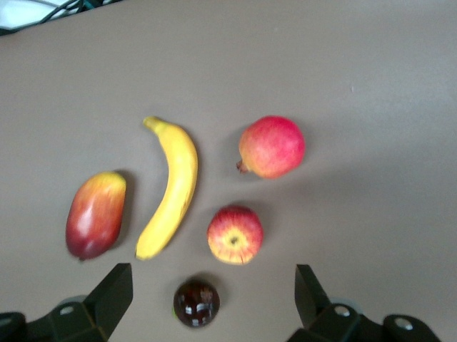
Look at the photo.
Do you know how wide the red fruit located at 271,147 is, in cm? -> Close to 7.8 centimetres.
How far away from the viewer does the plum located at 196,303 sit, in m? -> It's about 0.343 metres away.
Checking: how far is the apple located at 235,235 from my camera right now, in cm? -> 32.3 centimetres, roughly.
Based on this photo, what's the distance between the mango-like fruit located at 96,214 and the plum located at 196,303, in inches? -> Straight line: 6.6 inches.
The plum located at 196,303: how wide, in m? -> About 0.057 metres.
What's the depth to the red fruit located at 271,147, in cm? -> Estimated at 30.4 centimetres.
